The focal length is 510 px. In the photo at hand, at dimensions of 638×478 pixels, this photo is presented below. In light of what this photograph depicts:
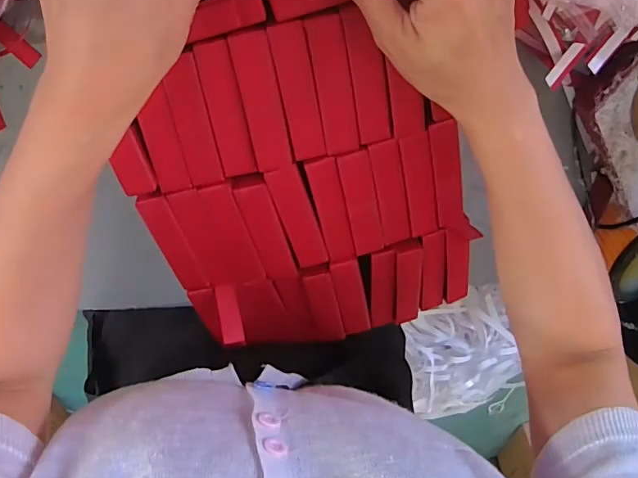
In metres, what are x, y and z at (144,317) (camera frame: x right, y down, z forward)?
(-0.176, 0.084, 0.497)

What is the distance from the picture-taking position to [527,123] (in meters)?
0.257

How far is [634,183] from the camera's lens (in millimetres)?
479

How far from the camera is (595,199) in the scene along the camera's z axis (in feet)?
1.667

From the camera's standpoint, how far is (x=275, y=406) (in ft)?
0.919

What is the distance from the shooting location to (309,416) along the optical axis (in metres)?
0.270

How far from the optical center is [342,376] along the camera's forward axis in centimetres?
41.1

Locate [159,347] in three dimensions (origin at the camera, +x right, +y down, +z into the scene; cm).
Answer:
(-14.2, 10.1, 44.0)

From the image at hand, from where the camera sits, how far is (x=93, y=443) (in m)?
0.229

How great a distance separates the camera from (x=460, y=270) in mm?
417

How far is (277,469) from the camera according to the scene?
0.761 feet

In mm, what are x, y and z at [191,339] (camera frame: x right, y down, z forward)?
(-109, 90, 433)
